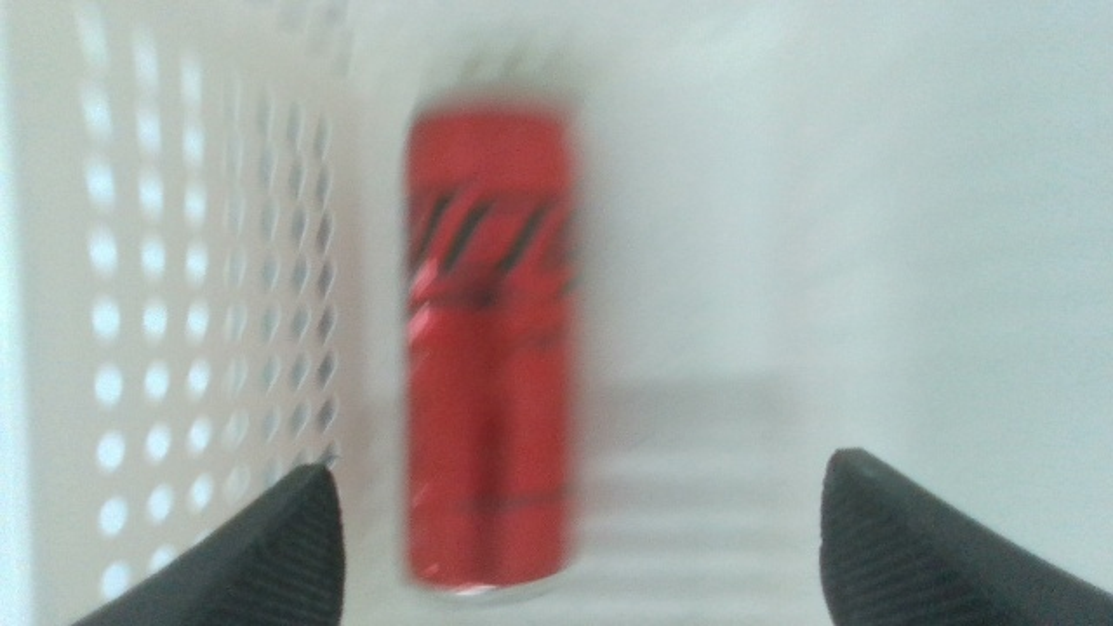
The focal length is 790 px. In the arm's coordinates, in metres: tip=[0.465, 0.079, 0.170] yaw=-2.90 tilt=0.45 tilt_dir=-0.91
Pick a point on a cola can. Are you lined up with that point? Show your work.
Cola can: at (493, 339)
Where the gripper would land: (659, 408)
Gap right in the picture ≈ -0.041 m
Gap up in the picture ≈ 0.025 m
Picture right, in the arm's axes = (cos(yaw), sin(yaw)) = (cos(-2.90), sin(-2.90)) = (-0.971, -0.239)
Picture up, in the arm's axes = (-sin(yaw), cos(yaw)) = (0.239, -0.971)
Move = gap right * picture right + gap up * picture up = -0.041 * (-0.971, -0.239) + 0.025 * (0.239, -0.971) = (0.046, -0.014) m
Target = tip + move = (0.465, 0.079) + (0.046, -0.014) = (0.511, 0.065) m
Length of the move = sqrt(0.046^2 + (-0.014)^2) = 0.048 m
Lined up (within 0.02 m)? 0.048 >= 0.02, so no
